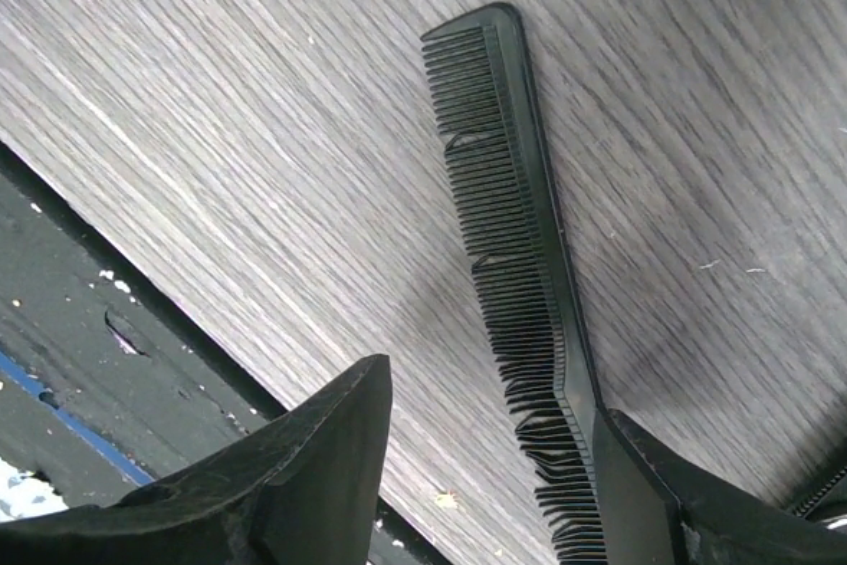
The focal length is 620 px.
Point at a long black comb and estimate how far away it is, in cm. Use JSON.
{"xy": [479, 71], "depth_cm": 12.4}
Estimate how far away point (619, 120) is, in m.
0.123
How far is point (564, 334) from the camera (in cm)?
14.8
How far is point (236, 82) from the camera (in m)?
0.136
